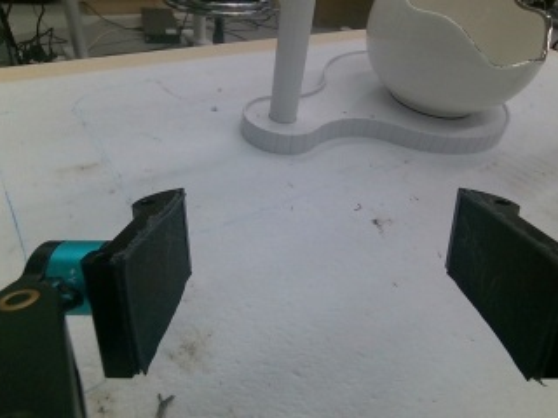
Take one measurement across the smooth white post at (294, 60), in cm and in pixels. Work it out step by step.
Actual size ≈ 1.8 cm
Edge pixels: (277, 59), (304, 62)
Size in the image = √((304 − 277)² + (62 − 59)²) = 27 px
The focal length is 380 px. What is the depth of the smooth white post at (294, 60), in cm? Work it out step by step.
Distance from the camera = focal length × actual size / size in the image = 380 × 1.8 / 27 = 25.3 cm
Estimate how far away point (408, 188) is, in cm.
25.5
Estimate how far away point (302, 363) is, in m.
0.155
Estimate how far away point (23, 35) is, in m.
1.768
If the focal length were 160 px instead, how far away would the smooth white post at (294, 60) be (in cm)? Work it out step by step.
Distance from the camera = focal length × actual size / size in the image = 160 × 1.8 / 27 = 10.7 cm
